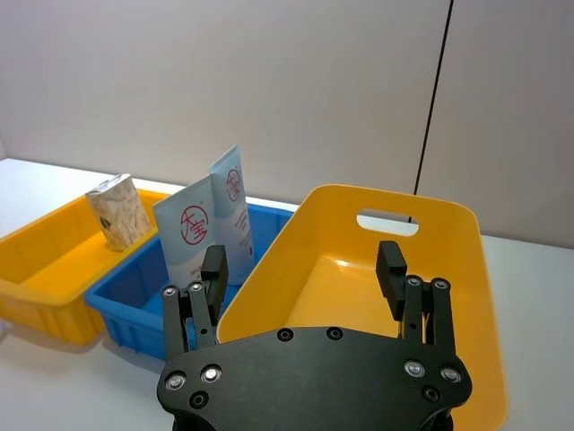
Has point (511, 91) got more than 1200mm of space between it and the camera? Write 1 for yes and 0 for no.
0

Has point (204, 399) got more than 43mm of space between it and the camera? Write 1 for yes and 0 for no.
1

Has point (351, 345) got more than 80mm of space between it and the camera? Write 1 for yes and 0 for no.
1

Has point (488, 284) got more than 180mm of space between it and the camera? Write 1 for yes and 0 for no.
1

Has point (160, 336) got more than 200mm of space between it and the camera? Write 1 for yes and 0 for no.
1

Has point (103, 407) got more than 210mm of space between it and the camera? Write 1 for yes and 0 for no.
1

